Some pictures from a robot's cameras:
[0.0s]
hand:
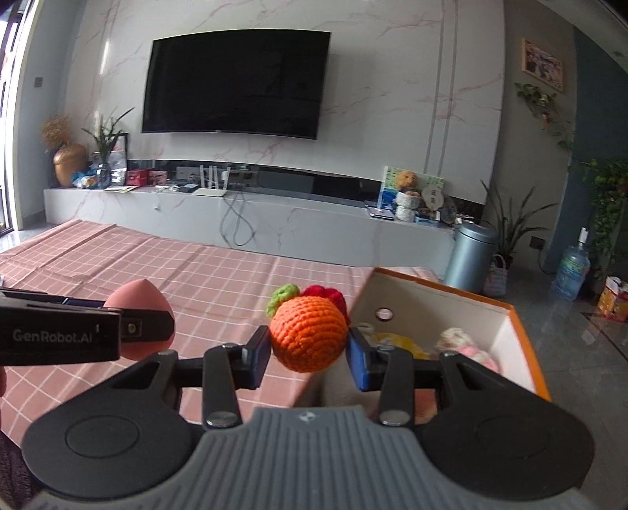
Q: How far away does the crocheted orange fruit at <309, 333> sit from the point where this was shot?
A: 12 centimetres
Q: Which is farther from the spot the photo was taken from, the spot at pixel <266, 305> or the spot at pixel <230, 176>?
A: the spot at pixel <230, 176>
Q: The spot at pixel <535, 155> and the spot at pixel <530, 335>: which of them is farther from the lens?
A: the spot at pixel <535, 155>
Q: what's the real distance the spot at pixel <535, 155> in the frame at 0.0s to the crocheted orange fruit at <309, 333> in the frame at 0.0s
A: 232 centimetres
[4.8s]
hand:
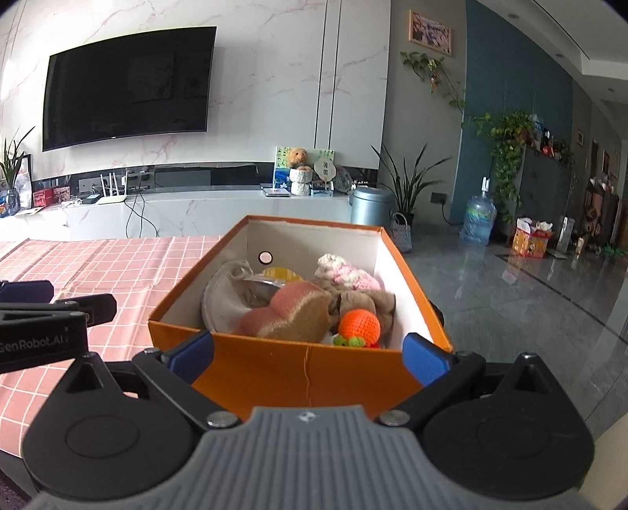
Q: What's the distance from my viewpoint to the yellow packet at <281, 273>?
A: 37 centimetres
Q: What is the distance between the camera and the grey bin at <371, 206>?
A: 160 centimetres
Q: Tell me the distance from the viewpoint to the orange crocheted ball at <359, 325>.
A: 28 centimetres
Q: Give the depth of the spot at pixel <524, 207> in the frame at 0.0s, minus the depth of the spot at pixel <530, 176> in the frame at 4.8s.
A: -32 centimetres
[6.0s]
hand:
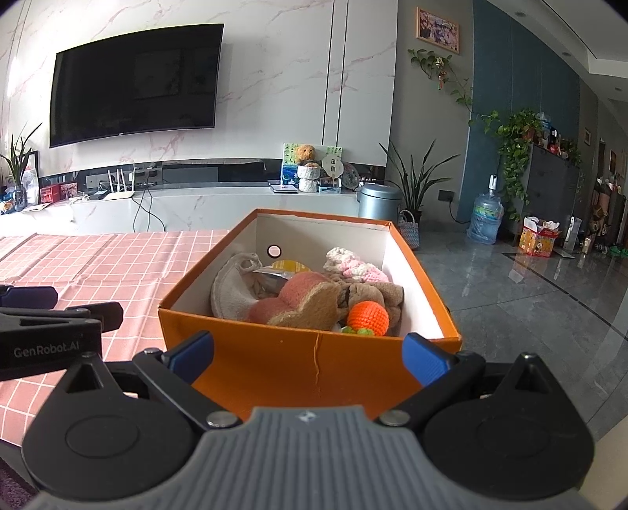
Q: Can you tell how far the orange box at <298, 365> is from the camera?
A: 19 centimetres
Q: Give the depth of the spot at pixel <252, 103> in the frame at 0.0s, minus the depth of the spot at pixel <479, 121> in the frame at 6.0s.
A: -43 centimetres
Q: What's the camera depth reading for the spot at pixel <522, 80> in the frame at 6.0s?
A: 185 centimetres
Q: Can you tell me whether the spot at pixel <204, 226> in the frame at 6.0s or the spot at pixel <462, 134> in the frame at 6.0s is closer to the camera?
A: the spot at pixel <204, 226> in the frame at 6.0s
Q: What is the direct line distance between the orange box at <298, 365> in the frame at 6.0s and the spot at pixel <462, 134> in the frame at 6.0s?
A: 250 centimetres
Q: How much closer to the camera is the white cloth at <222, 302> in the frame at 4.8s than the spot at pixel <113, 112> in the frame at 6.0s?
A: 103 centimetres
